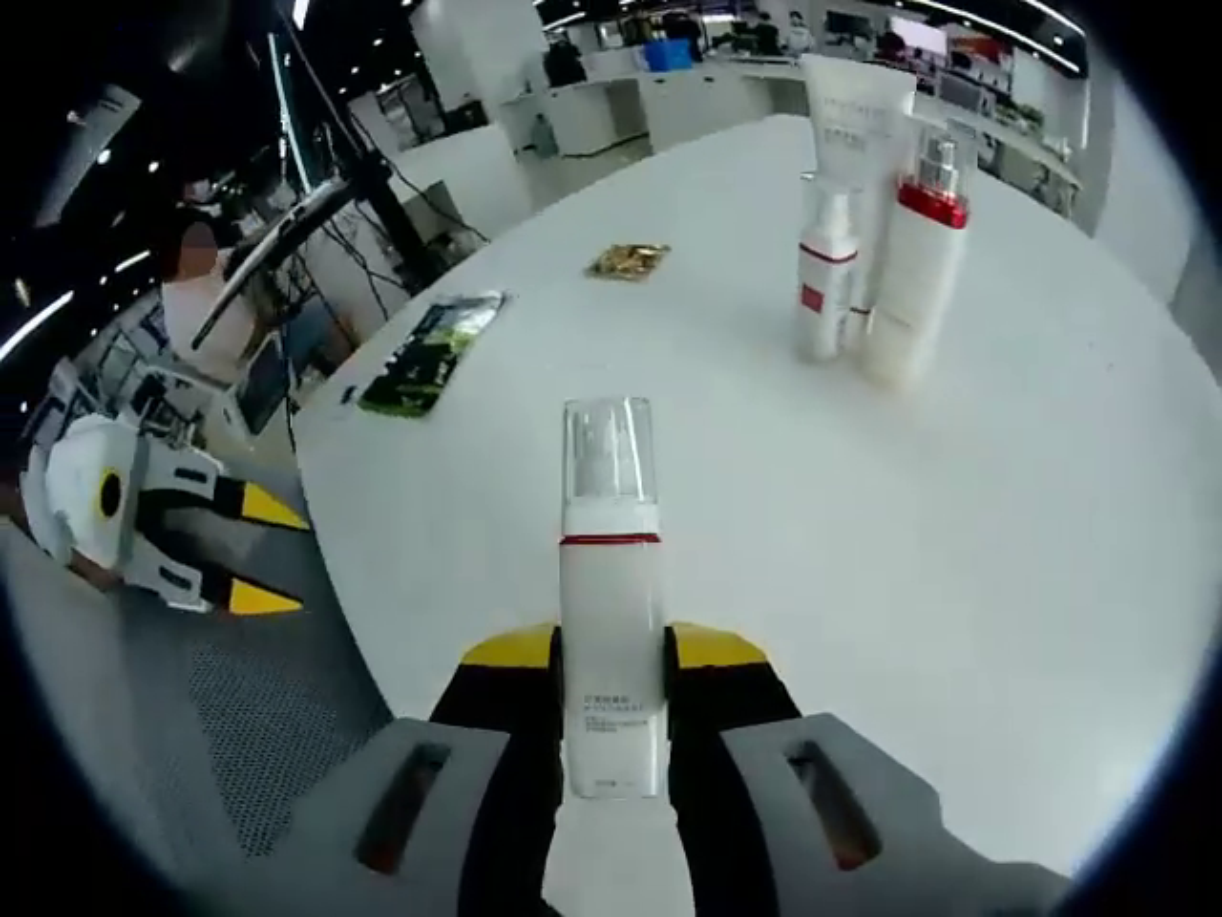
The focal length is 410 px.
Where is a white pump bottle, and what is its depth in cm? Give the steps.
Location: (611, 631)
Edge pixels: (559, 599), (661, 598)
Size in the image = √((661 − 559)² + (599 − 598)²) = 102 px
True size ≈ 2.7 cm
Distance = focal length × true size / size in the image = 410 × 2.7 / 102 = 10.9 cm
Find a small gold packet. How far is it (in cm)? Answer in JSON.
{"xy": [627, 258], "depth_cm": 35.3}
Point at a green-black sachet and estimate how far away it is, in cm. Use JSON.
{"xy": [430, 348], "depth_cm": 34.5}
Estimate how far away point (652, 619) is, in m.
0.101
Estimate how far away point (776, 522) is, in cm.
19.0
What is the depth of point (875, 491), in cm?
18.2
